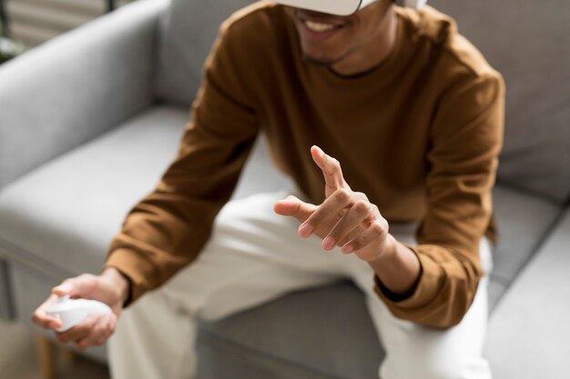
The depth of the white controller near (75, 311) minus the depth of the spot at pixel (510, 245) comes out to -0.55 m.
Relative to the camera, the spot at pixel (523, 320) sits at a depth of 2.41 m.
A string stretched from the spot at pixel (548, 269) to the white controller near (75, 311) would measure 0.94 m.
